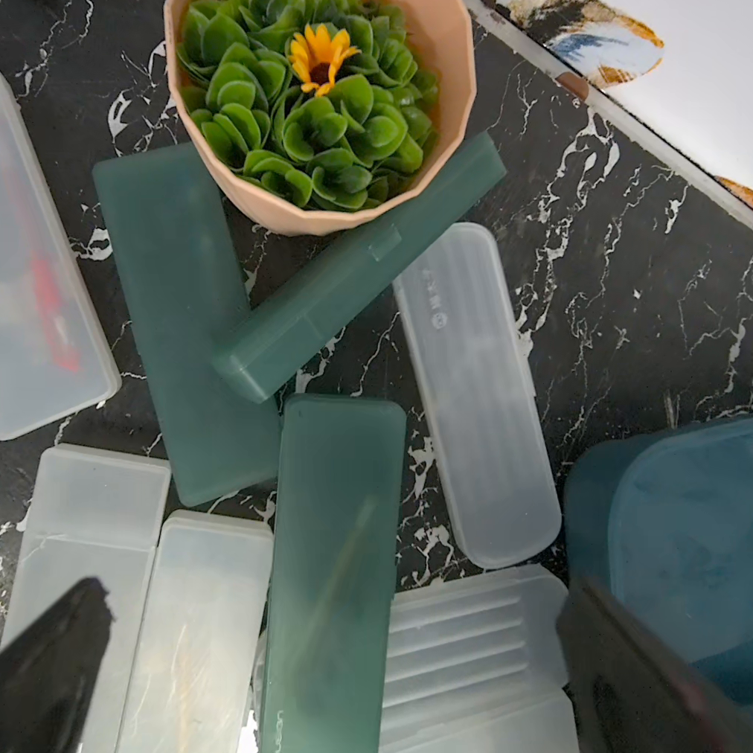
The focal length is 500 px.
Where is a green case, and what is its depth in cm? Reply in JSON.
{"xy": [342, 443], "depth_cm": 27.0}
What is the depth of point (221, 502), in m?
0.319
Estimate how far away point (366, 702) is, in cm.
26.2
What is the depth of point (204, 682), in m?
0.301
